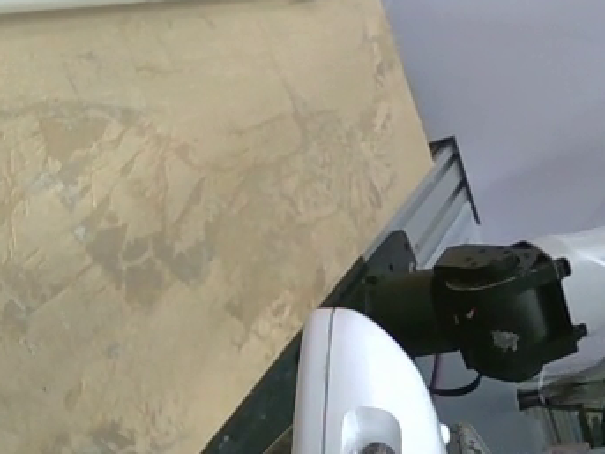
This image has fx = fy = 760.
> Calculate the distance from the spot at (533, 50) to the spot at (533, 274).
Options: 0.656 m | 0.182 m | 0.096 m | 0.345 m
0.345 m
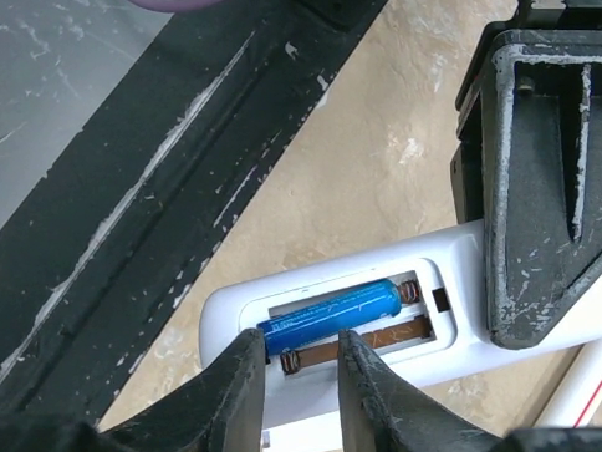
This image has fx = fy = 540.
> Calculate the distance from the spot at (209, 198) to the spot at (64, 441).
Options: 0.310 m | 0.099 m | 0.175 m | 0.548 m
0.310 m
